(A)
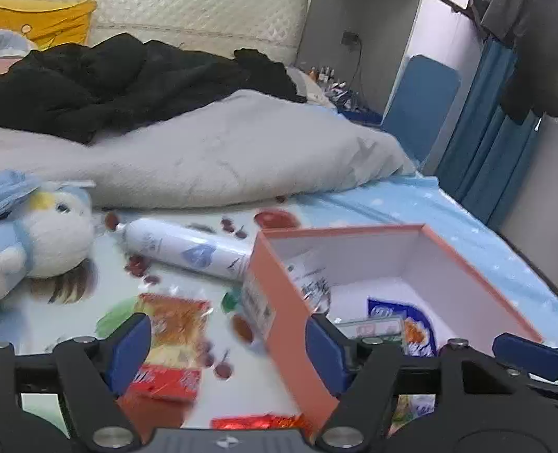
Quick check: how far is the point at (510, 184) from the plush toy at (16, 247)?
102.2 inches

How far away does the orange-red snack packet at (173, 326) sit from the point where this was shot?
18.3 inches

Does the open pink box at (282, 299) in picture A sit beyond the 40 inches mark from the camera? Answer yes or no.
no

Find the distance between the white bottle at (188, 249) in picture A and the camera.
21.5 inches

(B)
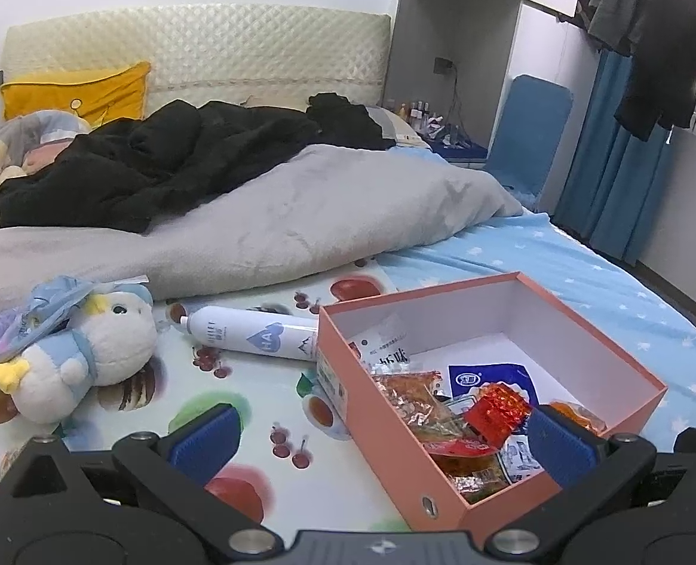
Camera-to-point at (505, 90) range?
75.1 inches

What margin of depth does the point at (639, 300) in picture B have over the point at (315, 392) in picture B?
11.7 inches

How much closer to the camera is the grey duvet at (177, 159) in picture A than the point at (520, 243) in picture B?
12.7 inches

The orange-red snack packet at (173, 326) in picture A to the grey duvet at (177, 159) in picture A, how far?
13.8 inches

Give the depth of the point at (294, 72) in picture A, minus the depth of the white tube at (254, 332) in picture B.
46.7 inches

